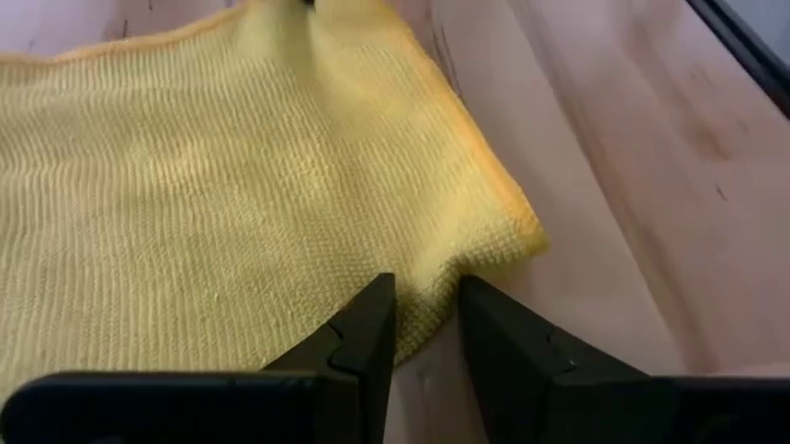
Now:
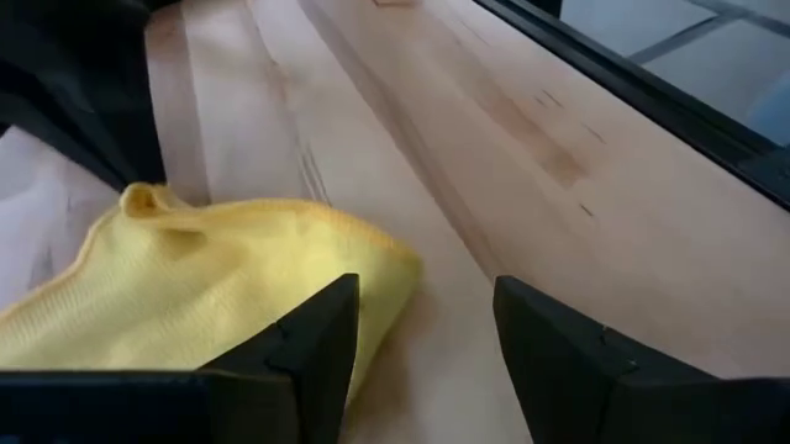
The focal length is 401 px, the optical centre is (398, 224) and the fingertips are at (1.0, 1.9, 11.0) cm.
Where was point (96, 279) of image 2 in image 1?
[198, 62]
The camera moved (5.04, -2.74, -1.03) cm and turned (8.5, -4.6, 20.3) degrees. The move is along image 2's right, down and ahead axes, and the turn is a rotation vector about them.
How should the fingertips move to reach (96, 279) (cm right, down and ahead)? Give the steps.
In image 1: (198, 62)
Lens distortion: small
With the camera's turn undone = (198, 62) rotated by (-8.5, 4.6, -20.3) degrees = (212, 198)
Parallax in x = 212 - 96 = 116 px
Pixels from centre = 212 - 398 = -186 px
Depth = (focal length * move right - pixels from centre * move ahead) / parallax = (401 * 5.04 - (-186) * (-1.03)) / 116 = (2021.04 - 191.58) / 116 = 1829.46 / 116 = 15.8 cm
Right of the camera = (x - centre x) * depth / focal length = (96 - 398) * 15.8 / 401 = -11.9 cm
Down from the camera = (y - centre y) * depth / focal length = (279 - 224) * 15.8 / 401 = 2.2 cm
From the fingertips = (right, down, depth) - fingertips = (-11.9, 2.2, 15.8) - (1.0, 1.9, 11.0) = (-12.9, 0.3, 4.8) cm
Between the fingers? no
